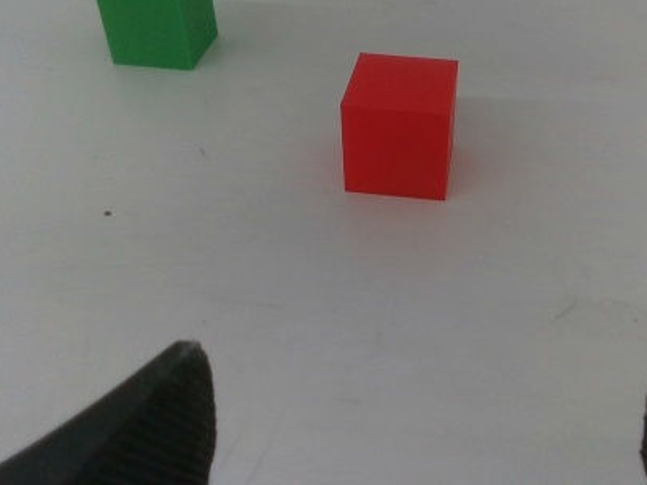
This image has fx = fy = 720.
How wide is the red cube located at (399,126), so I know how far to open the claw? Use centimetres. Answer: about 5.1 centimetres
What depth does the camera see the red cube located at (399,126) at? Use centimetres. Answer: about 32.9 centimetres
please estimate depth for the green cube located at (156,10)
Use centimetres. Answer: about 42.5 centimetres
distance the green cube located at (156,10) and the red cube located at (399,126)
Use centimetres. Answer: about 18.9 centimetres
